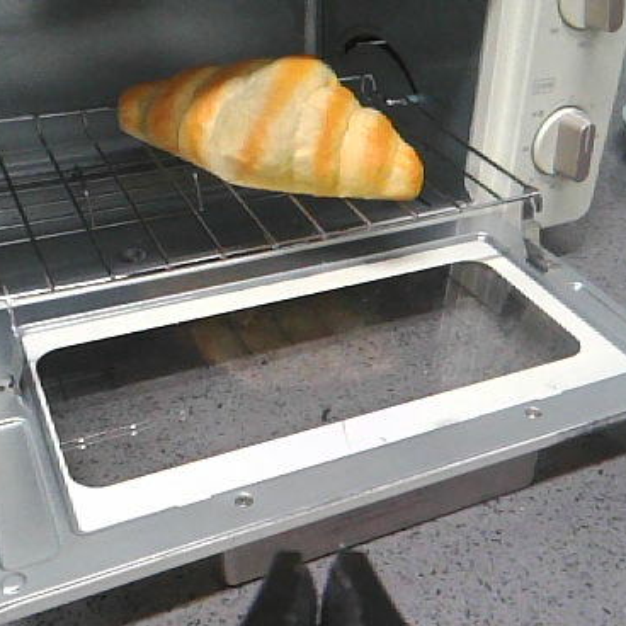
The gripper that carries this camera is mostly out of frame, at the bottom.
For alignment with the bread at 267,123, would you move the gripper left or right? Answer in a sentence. In the photo, the bread at 267,123 is found to the left of the gripper.
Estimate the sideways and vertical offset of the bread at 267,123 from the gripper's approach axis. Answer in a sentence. The alignment correction needed for the bread at 267,123 in the gripper's frame is 1.7 centimetres to the left and 4.7 centimetres up.
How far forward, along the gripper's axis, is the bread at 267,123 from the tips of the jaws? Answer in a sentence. The bread at 267,123 lies ahead of the gripper tips, along the gripper axis, by 27.0 centimetres.
